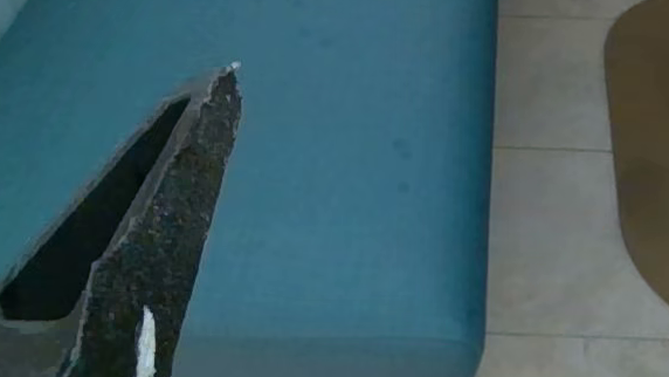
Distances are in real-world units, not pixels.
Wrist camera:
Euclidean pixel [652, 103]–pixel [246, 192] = 29.0 inches
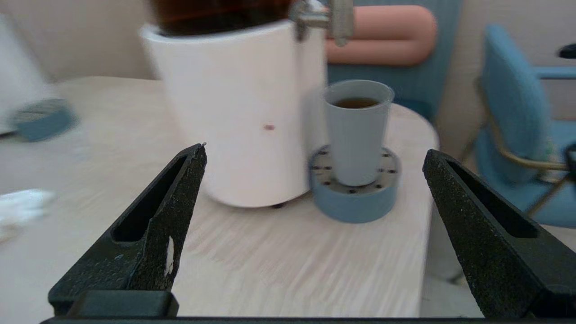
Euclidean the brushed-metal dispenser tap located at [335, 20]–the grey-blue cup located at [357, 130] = 4.7 inches
